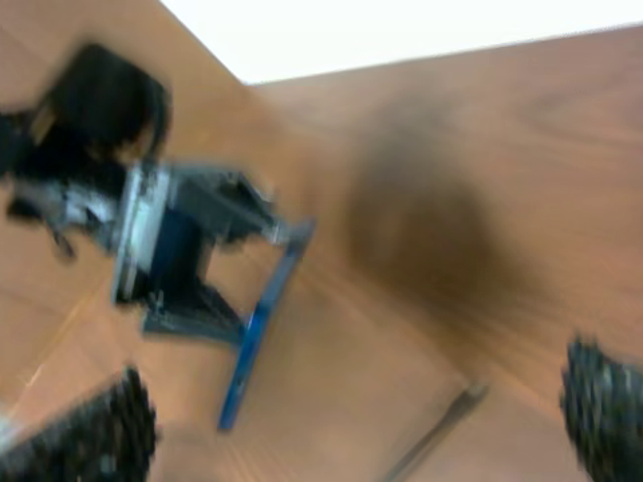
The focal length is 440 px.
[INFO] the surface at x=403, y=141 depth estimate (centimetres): 48.9
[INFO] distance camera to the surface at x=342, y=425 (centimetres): 35.0
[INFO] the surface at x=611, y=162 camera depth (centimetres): 32.0
